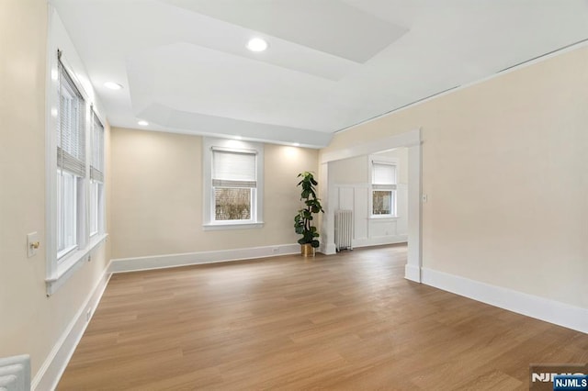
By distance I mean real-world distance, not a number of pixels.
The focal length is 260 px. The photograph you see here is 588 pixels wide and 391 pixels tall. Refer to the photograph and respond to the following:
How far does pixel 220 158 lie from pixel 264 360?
4.03 meters

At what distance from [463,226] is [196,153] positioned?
4588 mm

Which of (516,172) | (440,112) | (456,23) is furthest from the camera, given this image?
(440,112)

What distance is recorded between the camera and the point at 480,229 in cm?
318

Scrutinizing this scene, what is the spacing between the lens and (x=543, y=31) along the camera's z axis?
2.25 m

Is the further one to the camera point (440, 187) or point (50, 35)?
point (440, 187)

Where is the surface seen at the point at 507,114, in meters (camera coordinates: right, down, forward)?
(2.44, -0.93, 2.96)

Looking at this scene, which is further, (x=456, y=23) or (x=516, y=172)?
(x=516, y=172)

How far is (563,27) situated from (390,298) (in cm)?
314

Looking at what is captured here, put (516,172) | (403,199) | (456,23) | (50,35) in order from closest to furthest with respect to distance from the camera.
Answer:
(50,35) → (456,23) → (516,172) → (403,199)

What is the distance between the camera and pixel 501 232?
3.00 metres

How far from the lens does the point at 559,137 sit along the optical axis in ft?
8.46

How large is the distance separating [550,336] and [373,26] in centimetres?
315

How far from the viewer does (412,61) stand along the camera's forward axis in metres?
2.68

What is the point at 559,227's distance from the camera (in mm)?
2566

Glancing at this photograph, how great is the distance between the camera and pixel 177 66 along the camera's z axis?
2.73 meters

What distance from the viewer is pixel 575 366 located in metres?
1.92

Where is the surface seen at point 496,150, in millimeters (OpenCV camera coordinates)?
(2392, -537, 3053)

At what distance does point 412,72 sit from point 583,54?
1469mm

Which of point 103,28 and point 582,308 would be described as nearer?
point 103,28

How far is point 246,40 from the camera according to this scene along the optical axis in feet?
7.20

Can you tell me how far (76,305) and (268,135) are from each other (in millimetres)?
3868

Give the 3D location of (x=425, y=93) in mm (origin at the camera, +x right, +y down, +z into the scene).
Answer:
(1804, -1402, 3539)
